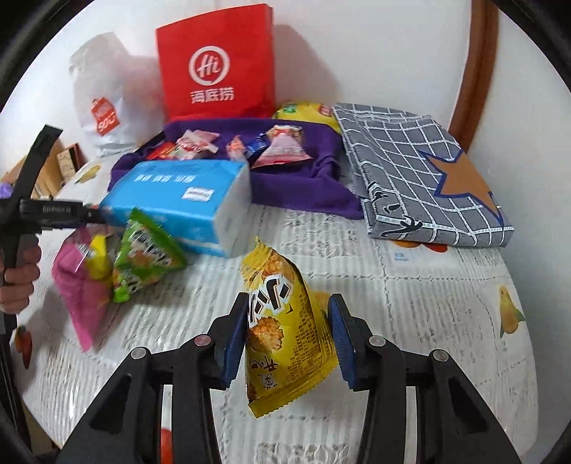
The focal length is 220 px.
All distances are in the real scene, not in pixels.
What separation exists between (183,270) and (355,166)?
238 millimetres

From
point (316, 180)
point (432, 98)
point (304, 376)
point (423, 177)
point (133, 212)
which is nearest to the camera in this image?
point (304, 376)

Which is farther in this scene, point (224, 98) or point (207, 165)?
point (224, 98)

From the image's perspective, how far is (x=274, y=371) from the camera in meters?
0.083

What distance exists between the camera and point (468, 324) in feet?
0.495

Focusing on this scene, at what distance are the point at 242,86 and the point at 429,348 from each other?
1.521 feet

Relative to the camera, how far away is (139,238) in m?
0.153

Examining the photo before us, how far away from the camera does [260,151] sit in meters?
0.284

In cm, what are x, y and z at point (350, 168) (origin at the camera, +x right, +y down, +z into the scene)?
(9.4, -11.5, 31.8)

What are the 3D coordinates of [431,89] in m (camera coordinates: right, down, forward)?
(0.341, -0.371, 0.348)

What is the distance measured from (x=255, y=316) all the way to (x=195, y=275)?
119 millimetres

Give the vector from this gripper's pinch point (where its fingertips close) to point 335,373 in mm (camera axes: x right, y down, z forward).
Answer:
(31, 55, 3)

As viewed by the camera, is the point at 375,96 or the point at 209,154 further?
the point at 375,96

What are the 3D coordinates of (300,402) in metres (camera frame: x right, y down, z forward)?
(0.007, 0.107, 0.119)

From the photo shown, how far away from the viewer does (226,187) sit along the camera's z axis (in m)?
0.179

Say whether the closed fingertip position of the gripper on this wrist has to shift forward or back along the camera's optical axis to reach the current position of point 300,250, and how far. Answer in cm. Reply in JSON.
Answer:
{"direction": "forward", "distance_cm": 8.1}

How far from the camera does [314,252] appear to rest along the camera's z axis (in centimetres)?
20.9

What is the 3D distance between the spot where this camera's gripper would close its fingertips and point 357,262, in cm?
9.7

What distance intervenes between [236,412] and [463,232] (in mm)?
292

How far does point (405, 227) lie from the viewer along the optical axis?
19.7 centimetres

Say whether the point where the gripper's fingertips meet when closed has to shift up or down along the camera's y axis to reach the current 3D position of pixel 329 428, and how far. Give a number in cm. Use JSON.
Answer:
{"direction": "down", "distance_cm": 8.7}

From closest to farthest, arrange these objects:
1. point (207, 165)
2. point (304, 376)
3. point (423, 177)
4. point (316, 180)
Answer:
point (304, 376), point (207, 165), point (316, 180), point (423, 177)

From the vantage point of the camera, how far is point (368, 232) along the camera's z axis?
8.87 inches

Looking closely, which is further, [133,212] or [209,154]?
[209,154]

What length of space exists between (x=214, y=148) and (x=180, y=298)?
9.66 inches

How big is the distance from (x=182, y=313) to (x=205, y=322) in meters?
0.022

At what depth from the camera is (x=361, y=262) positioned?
0.660 feet
